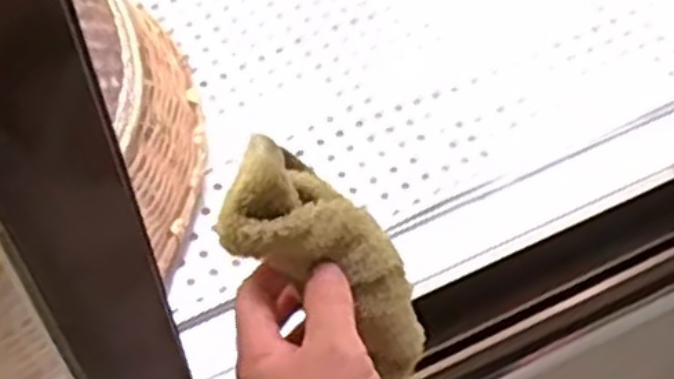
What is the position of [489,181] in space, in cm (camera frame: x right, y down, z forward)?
(11.6, -0.6, 71.5)

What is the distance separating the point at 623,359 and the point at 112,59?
78.4 centimetres

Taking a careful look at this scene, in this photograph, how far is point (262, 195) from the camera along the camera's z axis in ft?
1.26

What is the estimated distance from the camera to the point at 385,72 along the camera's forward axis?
2.565 ft

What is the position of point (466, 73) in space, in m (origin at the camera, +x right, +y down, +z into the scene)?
(0.106, -0.094, 0.780)

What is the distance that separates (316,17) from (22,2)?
1.970ft

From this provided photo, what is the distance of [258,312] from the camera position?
39.0 cm

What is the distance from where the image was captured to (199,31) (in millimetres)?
821

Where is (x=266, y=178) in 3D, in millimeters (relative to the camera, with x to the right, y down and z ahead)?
(-29, -4, 383)

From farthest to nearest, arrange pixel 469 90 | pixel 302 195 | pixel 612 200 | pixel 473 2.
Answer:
pixel 473 2 > pixel 469 90 > pixel 612 200 > pixel 302 195

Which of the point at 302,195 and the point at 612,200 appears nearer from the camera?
the point at 302,195

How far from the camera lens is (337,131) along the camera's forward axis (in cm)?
74.7

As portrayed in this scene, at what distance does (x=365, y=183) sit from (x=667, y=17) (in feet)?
0.99

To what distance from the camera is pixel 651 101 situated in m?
0.75

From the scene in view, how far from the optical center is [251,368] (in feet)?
1.22

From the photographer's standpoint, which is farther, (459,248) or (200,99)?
(200,99)

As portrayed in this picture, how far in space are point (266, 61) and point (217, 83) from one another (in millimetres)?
48

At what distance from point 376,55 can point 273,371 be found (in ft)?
1.57

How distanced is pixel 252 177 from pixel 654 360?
3.004 ft

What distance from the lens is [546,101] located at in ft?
2.49

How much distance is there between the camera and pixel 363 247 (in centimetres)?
40.8

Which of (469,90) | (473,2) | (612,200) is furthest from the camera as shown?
(473,2)

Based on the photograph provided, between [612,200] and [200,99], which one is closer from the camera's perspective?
[612,200]
